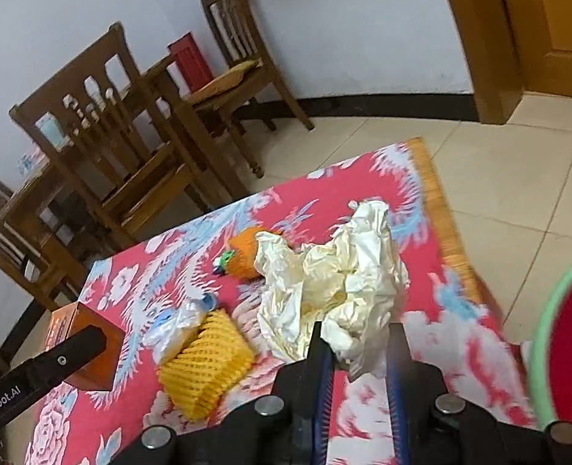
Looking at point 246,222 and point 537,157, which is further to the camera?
point 537,157

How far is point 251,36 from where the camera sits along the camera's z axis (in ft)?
5.345

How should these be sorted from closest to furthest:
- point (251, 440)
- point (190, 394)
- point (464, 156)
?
1. point (251, 440)
2. point (190, 394)
3. point (464, 156)

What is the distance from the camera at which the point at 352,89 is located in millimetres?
1671

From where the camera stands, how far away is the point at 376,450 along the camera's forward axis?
0.617 ft

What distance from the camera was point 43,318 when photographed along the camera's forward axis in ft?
7.343

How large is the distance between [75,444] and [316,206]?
0.388 meters

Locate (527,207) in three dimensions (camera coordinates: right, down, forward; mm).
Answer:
(674, -74, 897)

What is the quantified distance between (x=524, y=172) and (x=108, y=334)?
1176 millimetres

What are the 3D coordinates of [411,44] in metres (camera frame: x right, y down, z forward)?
(0.453, -0.731, 1.248)

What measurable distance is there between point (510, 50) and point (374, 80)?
61.2cm

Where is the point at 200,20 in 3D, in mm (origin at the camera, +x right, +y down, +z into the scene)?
(-595, -1311, 2044)

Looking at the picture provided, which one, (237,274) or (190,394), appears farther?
(237,274)

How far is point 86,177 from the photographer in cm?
111.3

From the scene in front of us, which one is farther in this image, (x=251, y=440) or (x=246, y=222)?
(x=246, y=222)

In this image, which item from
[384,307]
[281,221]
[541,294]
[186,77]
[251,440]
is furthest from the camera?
[186,77]

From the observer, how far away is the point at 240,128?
2376 millimetres

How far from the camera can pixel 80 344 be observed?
0.641ft

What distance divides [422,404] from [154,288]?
0.423 m

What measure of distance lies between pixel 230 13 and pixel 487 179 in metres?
1.480

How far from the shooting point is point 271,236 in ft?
0.487

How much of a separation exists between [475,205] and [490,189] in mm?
79

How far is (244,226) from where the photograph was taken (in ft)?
1.437
